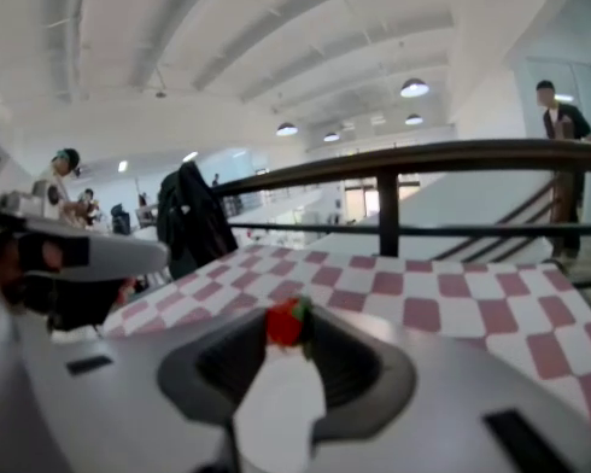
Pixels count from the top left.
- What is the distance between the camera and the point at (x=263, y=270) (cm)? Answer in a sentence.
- Measured from the camera, the point at (x=263, y=270) is 52.3 centimetres away.
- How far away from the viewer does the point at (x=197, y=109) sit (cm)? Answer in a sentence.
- The distance between the lens and the point at (x=197, y=109) is 352.8 centimetres.
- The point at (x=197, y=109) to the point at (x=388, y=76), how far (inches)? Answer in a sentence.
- The point at (x=197, y=109) and the point at (x=388, y=76) are 198.1 inches apart.
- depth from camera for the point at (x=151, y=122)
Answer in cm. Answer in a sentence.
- The estimated depth of the point at (x=151, y=122) from the camera is 286.7 centimetres.
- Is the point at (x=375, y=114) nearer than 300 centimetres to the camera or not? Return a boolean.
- false
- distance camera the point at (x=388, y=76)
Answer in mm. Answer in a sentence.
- The point at (x=388, y=76) has a depth from the camera of 3407 millimetres.
